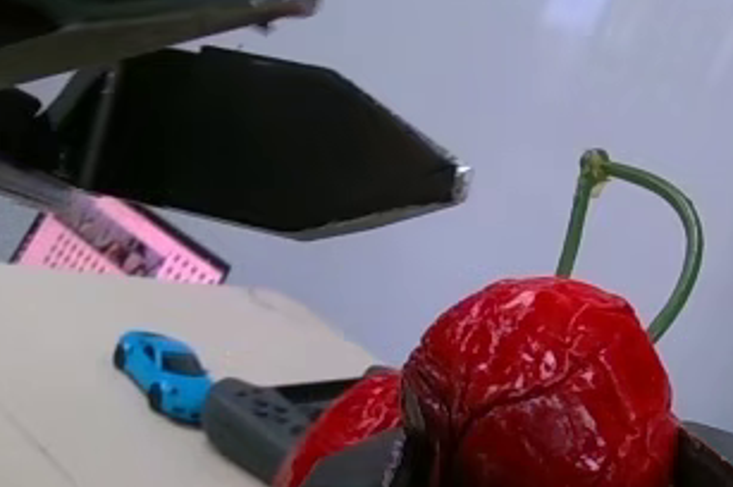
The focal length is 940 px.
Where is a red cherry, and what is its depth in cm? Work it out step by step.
Location: (536, 397)
Opposite edges: (430, 450), (669, 381)
Apparent size = sqrt((669 - 430)^2 + (450 - 381)^2) = 249 px
Actual size ≈ 2.6 cm
Distance from the camera = focal length * actual size / apparent size = 940 * 2.6 / 249 = 9.8 cm
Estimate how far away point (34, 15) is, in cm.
6.9
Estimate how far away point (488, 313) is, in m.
0.101
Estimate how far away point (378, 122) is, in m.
0.120
